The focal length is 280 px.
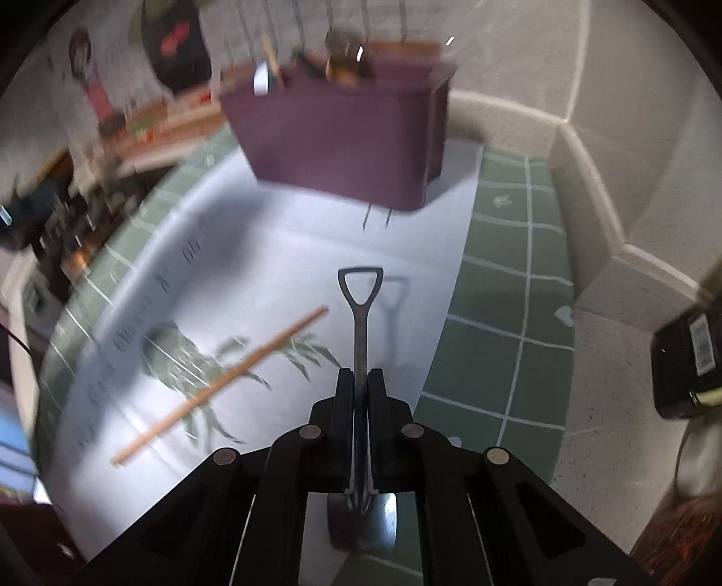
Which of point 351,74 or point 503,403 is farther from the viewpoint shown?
point 351,74

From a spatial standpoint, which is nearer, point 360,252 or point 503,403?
point 503,403

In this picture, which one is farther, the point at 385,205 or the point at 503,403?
the point at 385,205

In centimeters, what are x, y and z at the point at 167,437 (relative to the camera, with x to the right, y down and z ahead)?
(-12.8, 8.7, 13.6)

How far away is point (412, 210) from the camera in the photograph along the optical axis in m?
0.20

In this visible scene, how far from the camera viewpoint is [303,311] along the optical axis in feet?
0.56

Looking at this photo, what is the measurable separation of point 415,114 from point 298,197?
5.26 inches

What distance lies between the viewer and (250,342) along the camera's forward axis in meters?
0.17

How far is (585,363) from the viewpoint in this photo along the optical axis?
0.13 m

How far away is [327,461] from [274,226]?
19.1 centimetres

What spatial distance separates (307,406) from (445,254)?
130 millimetres

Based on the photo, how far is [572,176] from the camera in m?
0.17

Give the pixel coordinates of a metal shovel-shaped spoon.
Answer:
[359, 315]

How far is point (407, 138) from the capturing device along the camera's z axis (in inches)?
5.72

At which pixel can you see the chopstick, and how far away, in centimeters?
(221, 383), 15.3 centimeters

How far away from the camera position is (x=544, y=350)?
0.13 m

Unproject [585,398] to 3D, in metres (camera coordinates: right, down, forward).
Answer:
(0.137, 0.056, 0.119)

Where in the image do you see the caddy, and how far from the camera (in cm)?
(342, 135), 16.1 cm

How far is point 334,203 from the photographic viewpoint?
220 mm

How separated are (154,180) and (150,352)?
323mm
